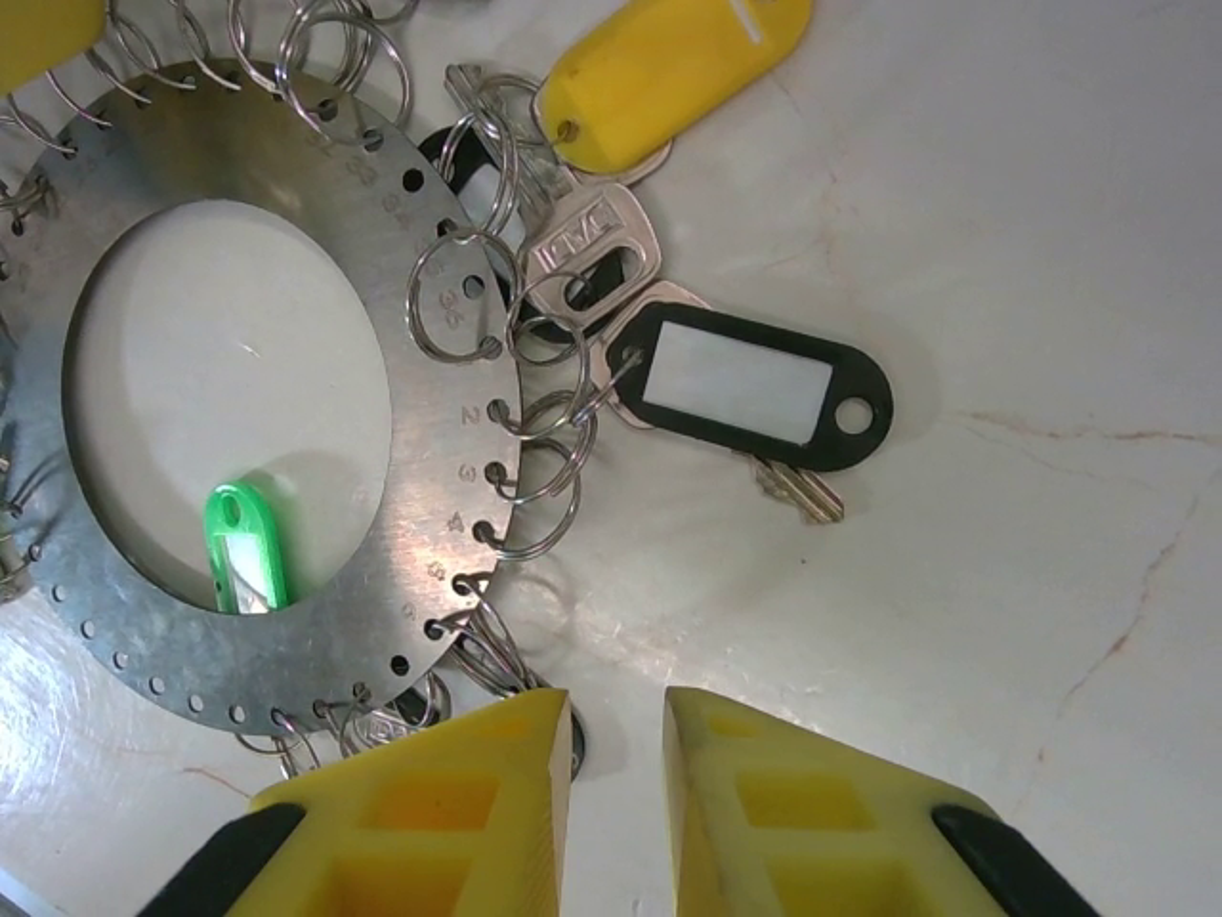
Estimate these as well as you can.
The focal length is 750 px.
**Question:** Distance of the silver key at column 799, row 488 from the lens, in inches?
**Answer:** Roughly 5.1 inches from the viewpoint.

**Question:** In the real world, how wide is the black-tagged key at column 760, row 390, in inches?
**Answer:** roughly 0.9 inches

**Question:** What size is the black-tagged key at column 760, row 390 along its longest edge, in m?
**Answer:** It's about 0.050 meters long.

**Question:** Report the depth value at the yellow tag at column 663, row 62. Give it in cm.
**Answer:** It's about 12.3 centimeters away.

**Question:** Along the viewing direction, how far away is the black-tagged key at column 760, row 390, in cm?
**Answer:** Its depth is about 13.0 centimeters.

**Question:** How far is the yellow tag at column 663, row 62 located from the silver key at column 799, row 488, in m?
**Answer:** Close to 0.074 meters.

